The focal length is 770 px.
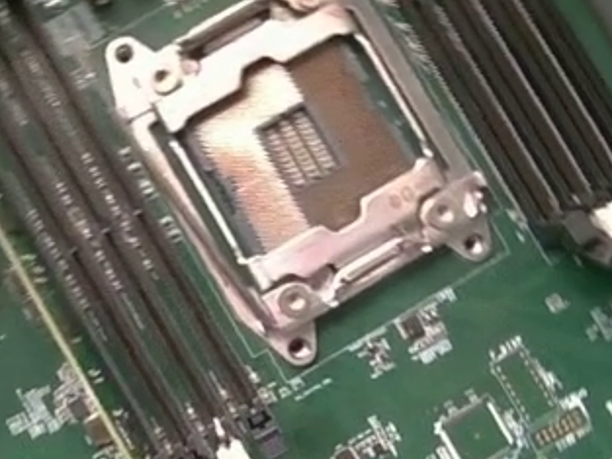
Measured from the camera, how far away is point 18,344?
0.202 meters

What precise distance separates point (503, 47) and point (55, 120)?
12.6 centimetres

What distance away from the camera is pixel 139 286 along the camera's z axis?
20.3 cm

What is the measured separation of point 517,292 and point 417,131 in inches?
2.05

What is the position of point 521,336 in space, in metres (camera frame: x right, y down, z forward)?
(0.058, 0.030, 0.221)

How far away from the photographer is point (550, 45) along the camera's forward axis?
226 millimetres

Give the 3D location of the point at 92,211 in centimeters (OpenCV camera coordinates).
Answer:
(-5.7, -0.5, 20.2)

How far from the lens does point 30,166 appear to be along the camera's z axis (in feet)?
0.660

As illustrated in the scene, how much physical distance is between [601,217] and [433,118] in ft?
0.165

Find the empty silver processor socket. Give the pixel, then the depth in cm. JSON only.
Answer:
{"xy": [302, 147], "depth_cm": 21.4}

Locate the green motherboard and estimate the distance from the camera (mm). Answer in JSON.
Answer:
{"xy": [507, 362], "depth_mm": 220}

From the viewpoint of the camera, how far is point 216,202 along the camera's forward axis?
207 millimetres

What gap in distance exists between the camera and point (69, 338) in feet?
0.664

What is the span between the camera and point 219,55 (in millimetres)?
209

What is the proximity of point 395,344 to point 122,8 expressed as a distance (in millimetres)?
120

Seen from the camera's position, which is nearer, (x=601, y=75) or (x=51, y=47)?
(x=51, y=47)

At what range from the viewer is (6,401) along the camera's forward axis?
20.0 cm

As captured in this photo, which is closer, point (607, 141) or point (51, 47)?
point (51, 47)
